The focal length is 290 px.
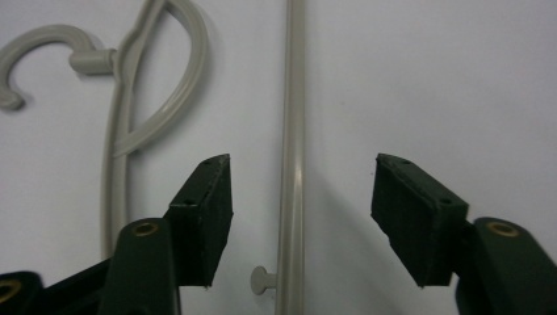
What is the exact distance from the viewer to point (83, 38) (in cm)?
18.0

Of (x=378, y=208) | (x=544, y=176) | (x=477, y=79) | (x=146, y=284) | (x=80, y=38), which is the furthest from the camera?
(x=80, y=38)

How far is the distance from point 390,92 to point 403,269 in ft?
0.30

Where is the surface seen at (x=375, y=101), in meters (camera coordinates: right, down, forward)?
(0.053, -0.030, 0.156)

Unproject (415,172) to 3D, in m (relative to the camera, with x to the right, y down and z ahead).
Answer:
(0.040, 0.004, 0.082)

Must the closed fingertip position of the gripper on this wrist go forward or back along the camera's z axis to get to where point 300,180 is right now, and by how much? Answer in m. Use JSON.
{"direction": "forward", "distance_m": 0.020}

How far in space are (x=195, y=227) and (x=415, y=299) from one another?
0.329 ft

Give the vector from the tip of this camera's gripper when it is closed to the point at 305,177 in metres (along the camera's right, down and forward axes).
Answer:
(0.005, 0.004, 0.028)

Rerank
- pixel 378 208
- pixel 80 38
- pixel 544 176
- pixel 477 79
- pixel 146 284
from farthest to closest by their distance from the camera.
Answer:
pixel 80 38, pixel 477 79, pixel 544 176, pixel 378 208, pixel 146 284

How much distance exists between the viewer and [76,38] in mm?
180

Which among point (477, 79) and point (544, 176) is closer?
point (544, 176)

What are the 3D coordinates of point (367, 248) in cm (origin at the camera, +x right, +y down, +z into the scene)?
(3.9, 4.1, 12.6)

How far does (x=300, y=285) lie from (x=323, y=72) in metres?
0.11

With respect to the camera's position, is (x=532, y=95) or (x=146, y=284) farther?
(x=532, y=95)

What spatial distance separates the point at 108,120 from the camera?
149mm

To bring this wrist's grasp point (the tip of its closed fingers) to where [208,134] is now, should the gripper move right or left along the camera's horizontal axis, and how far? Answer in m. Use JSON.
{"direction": "left", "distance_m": 0.046}

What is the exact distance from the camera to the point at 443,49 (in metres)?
0.17

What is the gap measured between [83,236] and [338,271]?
0.387 ft

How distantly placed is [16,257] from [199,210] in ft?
0.41

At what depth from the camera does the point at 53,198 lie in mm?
141

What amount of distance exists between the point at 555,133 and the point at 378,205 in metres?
0.12

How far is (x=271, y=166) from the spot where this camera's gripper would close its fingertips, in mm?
33

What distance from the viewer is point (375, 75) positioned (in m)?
0.16

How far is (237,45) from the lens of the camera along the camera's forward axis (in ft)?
0.58

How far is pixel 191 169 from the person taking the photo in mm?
144

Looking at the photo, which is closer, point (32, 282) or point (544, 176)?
point (32, 282)

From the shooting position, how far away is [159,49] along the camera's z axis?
0.579 feet
